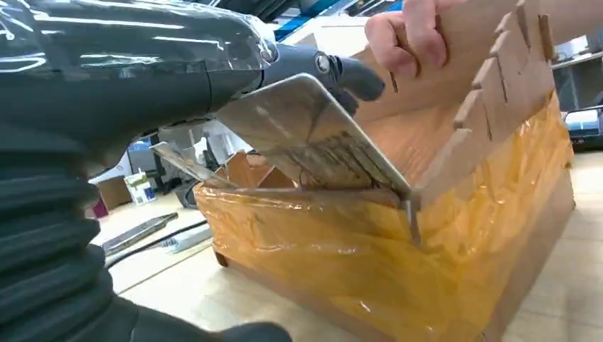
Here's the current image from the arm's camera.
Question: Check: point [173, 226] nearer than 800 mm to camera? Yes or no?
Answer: Yes

